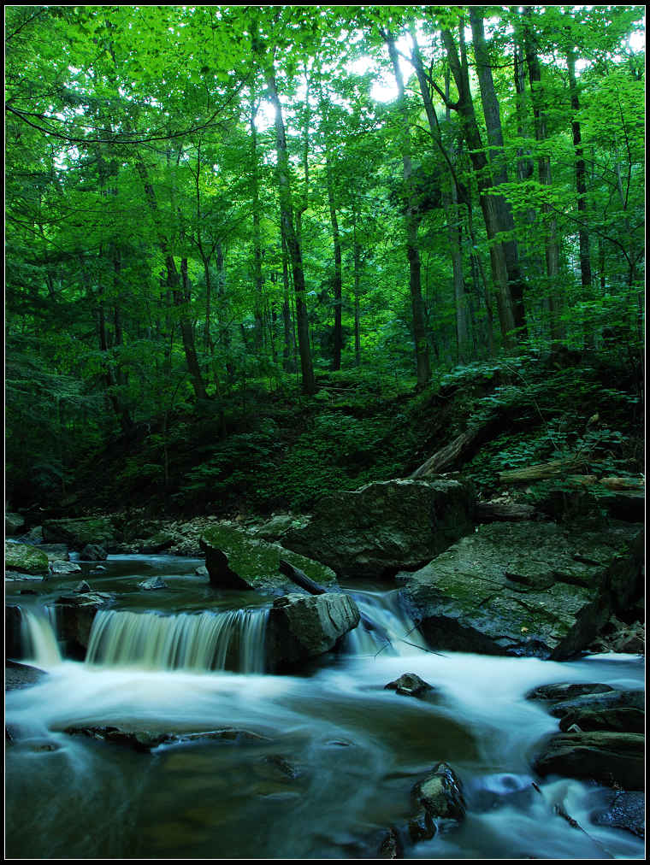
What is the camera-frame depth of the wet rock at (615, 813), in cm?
306.4
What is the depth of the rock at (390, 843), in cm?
285.7
